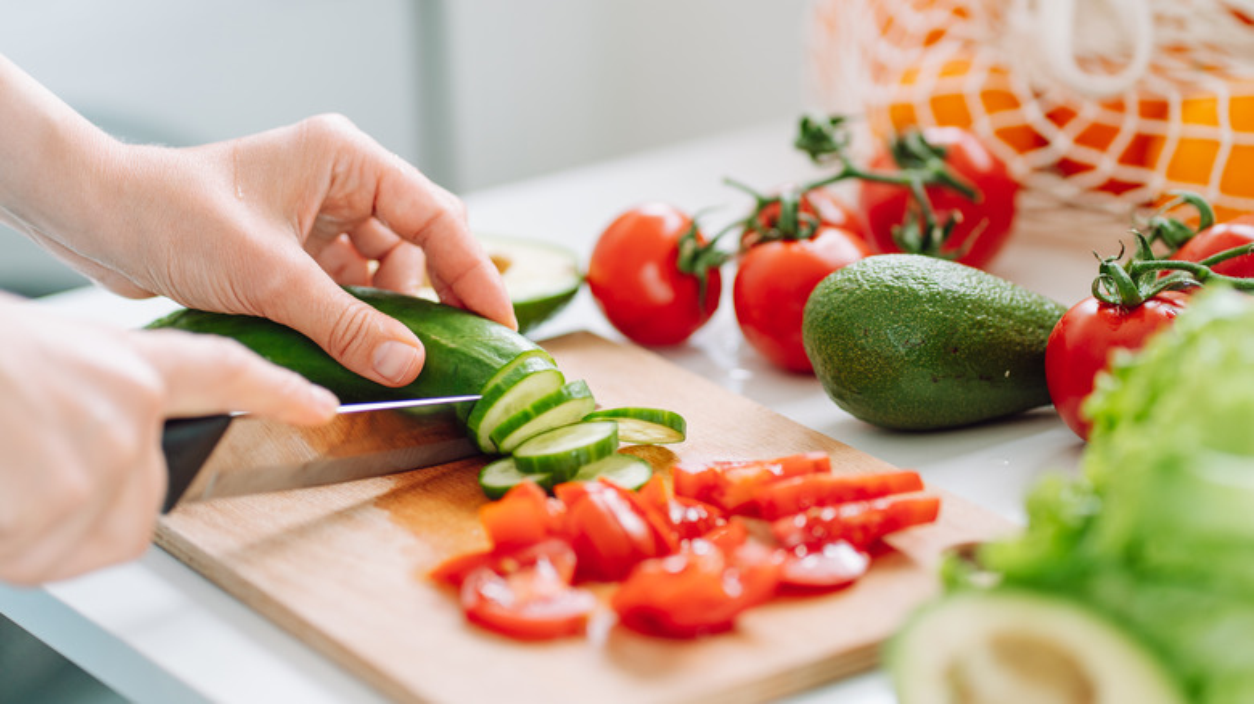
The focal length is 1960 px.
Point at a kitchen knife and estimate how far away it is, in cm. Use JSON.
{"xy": [309, 447], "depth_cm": 74.7}
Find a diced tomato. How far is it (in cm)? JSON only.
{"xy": [693, 590], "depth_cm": 64.6}
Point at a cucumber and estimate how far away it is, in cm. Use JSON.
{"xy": [428, 319], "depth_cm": 83.3}
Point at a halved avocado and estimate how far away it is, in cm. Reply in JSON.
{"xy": [532, 277], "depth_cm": 94.1}
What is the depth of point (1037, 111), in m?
1.016
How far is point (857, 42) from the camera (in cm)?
108.9
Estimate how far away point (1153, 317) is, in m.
0.758
